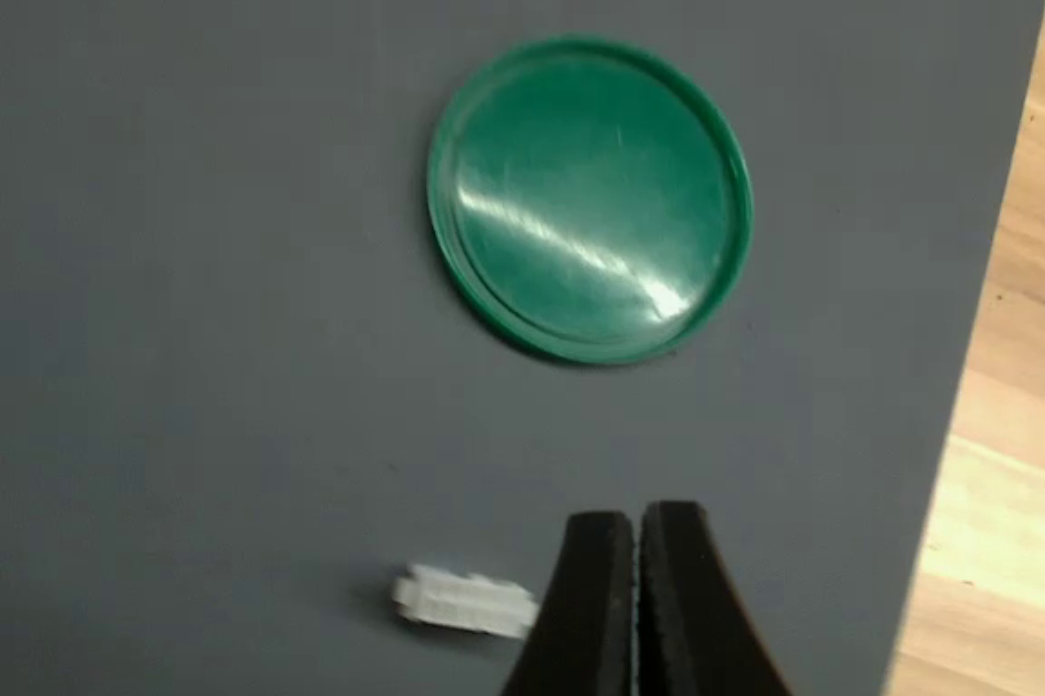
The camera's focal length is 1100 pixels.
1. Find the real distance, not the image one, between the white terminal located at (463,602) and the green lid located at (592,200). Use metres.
It's about 0.105 m.
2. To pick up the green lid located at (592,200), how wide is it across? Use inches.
3.4 in wide.
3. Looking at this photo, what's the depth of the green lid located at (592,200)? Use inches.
11.2 in or so.
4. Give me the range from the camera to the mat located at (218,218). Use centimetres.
Approximately 26.1 cm.
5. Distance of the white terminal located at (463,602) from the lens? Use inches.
The depth is 9.4 in.
